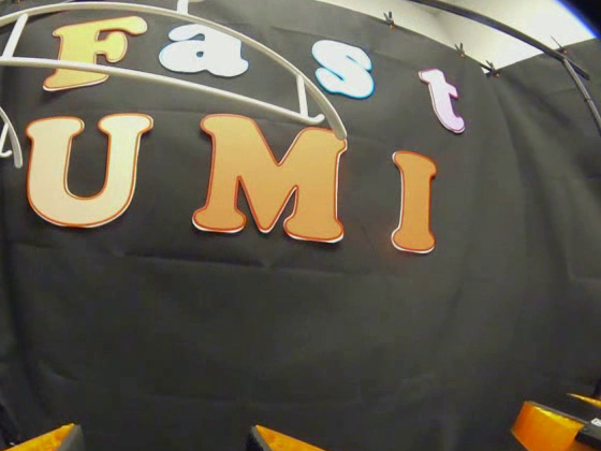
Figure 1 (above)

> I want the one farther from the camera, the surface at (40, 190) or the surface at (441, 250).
the surface at (441, 250)
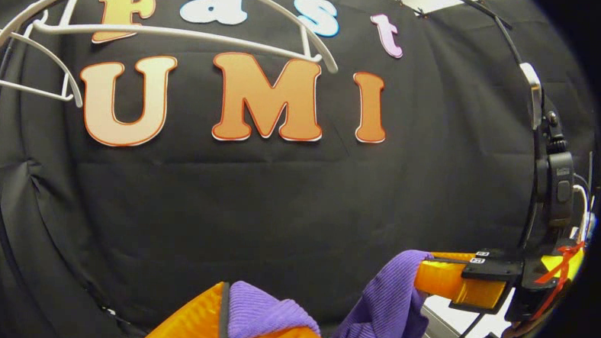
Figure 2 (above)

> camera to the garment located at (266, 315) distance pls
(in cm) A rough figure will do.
about 9 cm
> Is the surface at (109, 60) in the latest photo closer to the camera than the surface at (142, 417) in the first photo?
yes
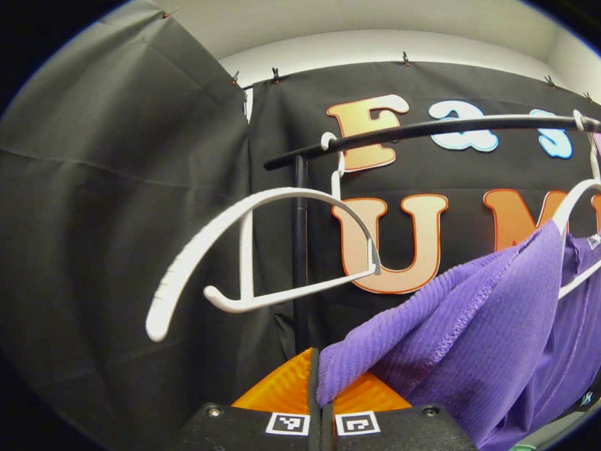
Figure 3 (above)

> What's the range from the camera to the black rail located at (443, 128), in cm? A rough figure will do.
about 18 cm
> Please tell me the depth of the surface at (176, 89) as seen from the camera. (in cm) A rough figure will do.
about 48 cm
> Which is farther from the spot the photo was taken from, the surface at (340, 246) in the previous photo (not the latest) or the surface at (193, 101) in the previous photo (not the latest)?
the surface at (340, 246) in the previous photo (not the latest)
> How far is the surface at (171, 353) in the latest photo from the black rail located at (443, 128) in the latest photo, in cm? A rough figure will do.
about 58 cm
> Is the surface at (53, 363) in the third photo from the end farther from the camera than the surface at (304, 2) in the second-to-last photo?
no
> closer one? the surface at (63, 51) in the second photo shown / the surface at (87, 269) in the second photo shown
the surface at (63, 51) in the second photo shown
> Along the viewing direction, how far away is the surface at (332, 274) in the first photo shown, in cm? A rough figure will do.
about 78 cm
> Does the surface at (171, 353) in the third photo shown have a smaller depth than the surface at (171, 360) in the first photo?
yes
